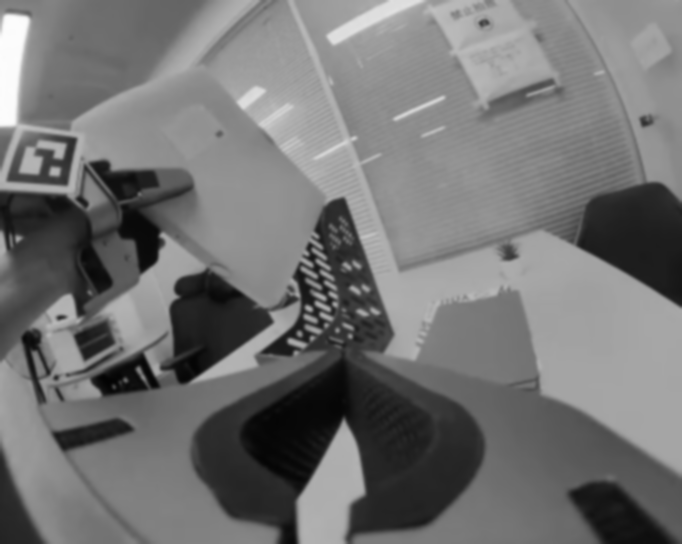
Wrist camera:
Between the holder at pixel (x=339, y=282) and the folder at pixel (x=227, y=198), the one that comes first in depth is the folder.
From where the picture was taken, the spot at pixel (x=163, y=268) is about 177.6 cm away.
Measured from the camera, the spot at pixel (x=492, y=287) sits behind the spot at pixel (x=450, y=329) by 16.4 cm.
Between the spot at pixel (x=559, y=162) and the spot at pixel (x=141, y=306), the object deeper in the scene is the spot at pixel (x=141, y=306).
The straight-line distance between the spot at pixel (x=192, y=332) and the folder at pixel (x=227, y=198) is 130.3 cm.
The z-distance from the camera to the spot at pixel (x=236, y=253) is 28.7 cm.
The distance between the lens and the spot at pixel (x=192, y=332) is 127.0 cm.
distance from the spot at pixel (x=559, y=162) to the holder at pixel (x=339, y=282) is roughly 88.7 cm
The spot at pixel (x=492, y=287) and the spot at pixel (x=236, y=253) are 54.3 cm apart.
